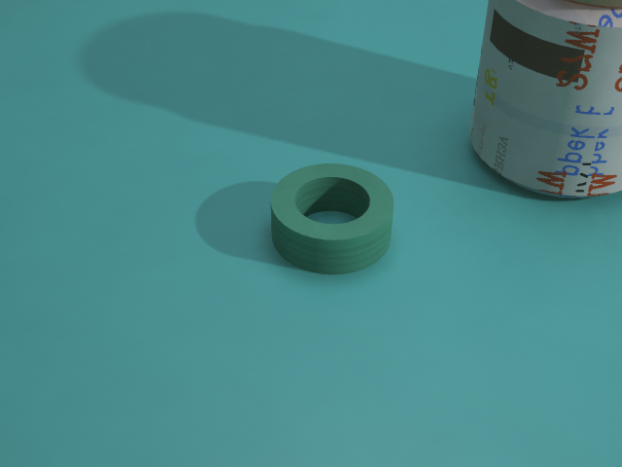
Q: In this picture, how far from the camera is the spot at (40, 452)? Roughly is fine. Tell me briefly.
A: It's roughly 32 centimetres from the lens.
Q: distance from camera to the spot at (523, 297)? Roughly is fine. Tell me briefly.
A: I'd say 38 centimetres.
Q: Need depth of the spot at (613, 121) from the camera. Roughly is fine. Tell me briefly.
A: It's about 40 centimetres away.
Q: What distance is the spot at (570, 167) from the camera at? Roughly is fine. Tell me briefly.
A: 41 centimetres, roughly.
